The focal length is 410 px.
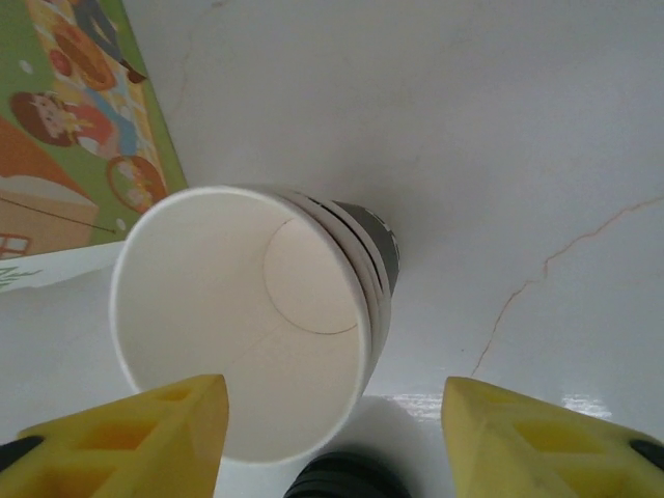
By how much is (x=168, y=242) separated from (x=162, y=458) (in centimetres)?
10.0

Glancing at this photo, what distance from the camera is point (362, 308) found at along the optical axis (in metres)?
0.112

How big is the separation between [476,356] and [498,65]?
164 millimetres

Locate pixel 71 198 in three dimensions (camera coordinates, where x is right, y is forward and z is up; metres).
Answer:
(-0.131, 0.204, 0.025)

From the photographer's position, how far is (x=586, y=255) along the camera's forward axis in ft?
0.707

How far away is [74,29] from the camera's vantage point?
9.41 inches

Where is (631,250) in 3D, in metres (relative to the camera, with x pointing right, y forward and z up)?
(0.156, 0.209, -0.001)

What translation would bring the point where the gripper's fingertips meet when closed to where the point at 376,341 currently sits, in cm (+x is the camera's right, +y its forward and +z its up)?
(1.2, 2.9, 0.6)

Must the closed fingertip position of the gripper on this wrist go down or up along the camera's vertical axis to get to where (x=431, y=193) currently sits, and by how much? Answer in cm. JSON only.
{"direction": "up", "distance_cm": 6.6}

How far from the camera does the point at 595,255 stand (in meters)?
0.214

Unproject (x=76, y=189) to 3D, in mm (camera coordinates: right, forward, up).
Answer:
(-131, 209, 31)

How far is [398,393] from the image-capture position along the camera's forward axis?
26.1cm

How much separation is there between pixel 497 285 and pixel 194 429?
0.655 feet

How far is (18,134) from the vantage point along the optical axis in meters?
0.188

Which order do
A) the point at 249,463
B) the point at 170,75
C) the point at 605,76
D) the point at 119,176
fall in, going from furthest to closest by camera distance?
the point at 170,75
the point at 119,176
the point at 605,76
the point at 249,463

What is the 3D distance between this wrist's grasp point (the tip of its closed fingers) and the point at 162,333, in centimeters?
8.7

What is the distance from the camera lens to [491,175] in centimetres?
22.5

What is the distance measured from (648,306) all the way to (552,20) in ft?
0.510

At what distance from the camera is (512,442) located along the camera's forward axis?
0.208ft

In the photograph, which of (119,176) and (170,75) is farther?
(170,75)

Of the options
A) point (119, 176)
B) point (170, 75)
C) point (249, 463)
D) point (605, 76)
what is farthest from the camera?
point (170, 75)

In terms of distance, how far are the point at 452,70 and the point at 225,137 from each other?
0.488ft

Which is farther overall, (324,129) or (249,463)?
(324,129)

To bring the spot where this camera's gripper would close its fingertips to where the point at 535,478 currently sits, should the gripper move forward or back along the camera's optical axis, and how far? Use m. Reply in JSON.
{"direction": "back", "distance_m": 0.039}

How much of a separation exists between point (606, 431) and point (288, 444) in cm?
9.0

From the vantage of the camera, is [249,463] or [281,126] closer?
[249,463]

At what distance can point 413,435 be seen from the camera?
262 mm
